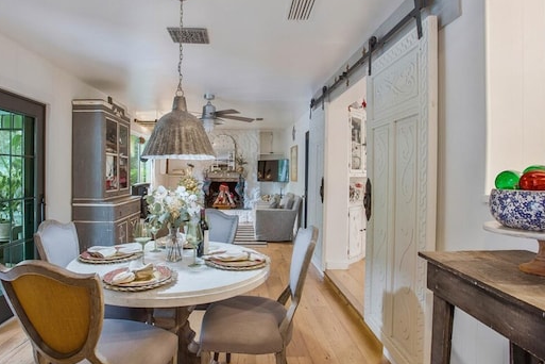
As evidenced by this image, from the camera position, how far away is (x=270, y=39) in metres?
2.68

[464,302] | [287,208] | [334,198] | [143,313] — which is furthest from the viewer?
[287,208]

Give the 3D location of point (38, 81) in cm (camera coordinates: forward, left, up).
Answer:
(292, 230, 99)

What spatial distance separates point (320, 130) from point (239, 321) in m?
2.95

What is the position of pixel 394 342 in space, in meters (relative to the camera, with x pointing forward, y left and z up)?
(2.22, -0.79, -1.05)

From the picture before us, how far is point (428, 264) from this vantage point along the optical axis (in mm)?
1224

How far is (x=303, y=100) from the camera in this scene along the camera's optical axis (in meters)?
5.12

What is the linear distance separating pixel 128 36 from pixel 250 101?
283cm

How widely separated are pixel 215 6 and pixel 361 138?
122 inches

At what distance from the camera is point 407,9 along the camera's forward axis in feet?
6.71

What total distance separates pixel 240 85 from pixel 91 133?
195 centimetres

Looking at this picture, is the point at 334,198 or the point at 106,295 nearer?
the point at 106,295

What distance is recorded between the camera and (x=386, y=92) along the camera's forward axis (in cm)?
224

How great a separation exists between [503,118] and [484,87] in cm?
15

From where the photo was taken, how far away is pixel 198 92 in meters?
4.46

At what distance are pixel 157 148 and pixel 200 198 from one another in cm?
48

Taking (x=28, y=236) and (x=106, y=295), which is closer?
(x=106, y=295)

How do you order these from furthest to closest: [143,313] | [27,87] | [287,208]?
[287,208]
[27,87]
[143,313]

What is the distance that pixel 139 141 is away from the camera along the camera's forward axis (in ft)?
25.2

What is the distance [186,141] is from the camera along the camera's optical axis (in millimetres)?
1883

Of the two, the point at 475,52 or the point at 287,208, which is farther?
the point at 287,208

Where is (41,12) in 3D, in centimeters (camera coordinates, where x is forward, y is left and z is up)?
(206, 162, 119)

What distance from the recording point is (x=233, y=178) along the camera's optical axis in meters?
9.37
